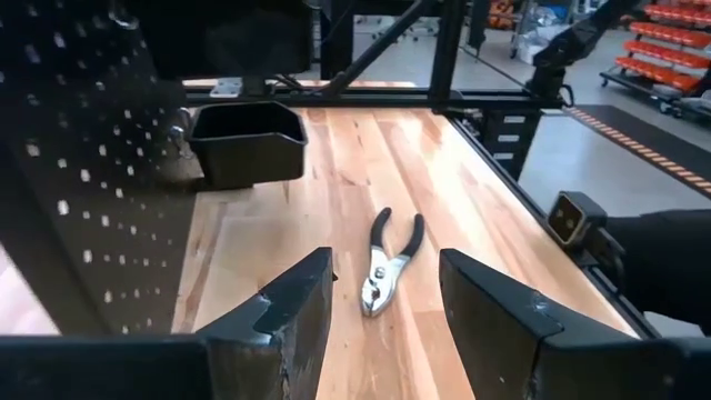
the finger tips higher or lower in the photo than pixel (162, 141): lower
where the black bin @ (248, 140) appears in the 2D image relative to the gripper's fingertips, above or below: above
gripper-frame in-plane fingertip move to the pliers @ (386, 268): right 1.4 centimetres / down 11.3 centimetres
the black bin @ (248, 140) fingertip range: 25.4 centimetres
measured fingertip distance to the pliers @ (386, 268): 22.5 centimetres
